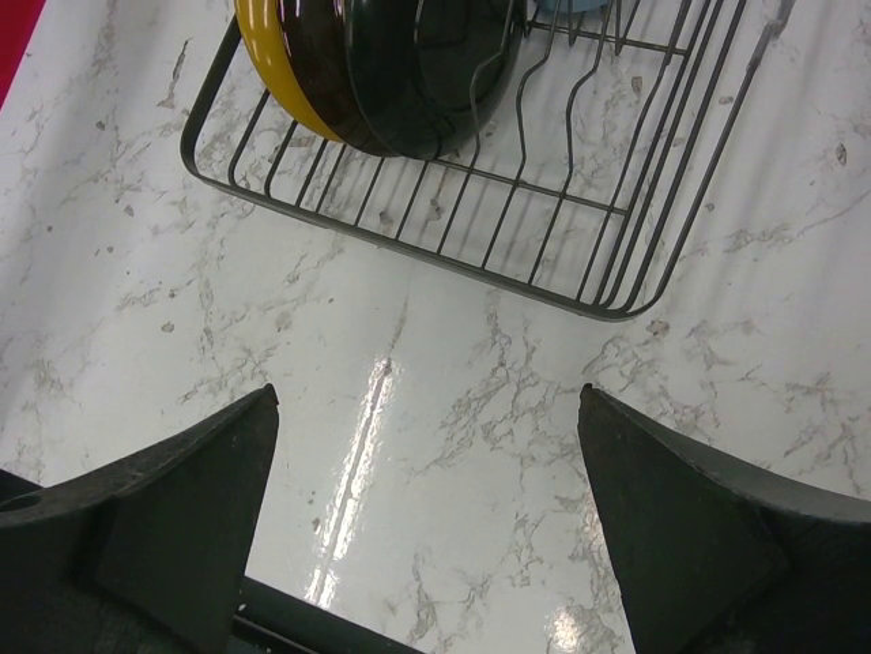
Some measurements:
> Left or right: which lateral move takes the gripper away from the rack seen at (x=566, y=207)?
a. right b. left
b
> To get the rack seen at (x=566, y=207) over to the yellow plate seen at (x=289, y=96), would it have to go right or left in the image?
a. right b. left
b
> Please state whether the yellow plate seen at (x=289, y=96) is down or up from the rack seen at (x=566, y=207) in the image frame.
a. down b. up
b
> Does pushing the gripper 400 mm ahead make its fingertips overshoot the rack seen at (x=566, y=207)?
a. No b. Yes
b
